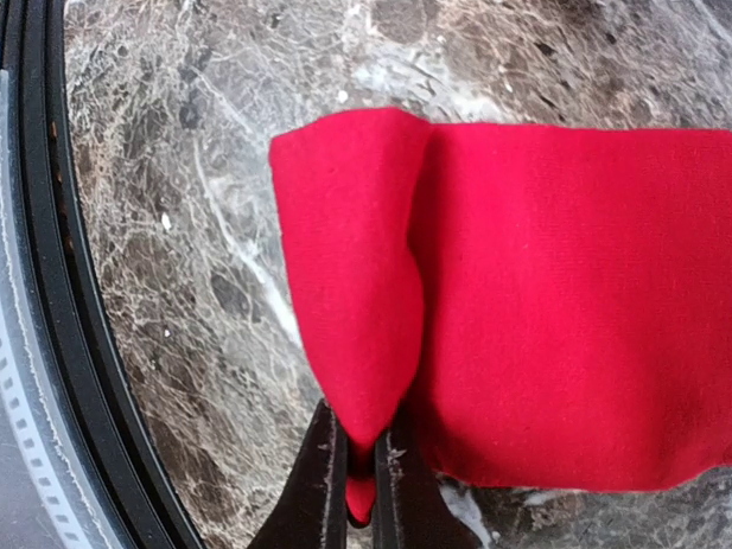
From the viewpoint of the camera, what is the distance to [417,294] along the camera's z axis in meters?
0.079

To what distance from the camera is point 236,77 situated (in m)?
0.103

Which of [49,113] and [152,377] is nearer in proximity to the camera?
[152,377]

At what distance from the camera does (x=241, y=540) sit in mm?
111

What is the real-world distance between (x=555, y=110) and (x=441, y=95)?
2.6 centimetres

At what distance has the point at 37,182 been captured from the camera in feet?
0.451

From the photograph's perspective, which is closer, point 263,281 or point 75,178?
point 263,281

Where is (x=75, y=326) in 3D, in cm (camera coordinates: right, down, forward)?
(-11.3, 2.0, 12.9)

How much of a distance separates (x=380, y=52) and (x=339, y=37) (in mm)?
13

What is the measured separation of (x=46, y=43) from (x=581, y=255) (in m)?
0.244

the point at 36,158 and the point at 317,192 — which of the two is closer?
the point at 317,192

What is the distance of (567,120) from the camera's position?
78mm

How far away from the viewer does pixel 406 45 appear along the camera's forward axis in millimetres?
88

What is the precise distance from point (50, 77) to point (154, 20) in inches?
3.07

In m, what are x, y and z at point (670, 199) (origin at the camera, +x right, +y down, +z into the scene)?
(0.063, -0.015, 0.067)

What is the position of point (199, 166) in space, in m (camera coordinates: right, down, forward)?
(-0.048, -0.031, 0.107)

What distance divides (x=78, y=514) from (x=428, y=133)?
215mm

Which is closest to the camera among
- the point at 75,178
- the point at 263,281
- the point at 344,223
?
the point at 344,223

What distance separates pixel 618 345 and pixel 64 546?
0.271 meters

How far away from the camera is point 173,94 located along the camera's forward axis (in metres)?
0.110

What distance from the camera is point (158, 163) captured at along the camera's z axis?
11.3 cm

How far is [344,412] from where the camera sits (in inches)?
2.78

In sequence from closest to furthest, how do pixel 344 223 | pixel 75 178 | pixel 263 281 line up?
1. pixel 344 223
2. pixel 263 281
3. pixel 75 178
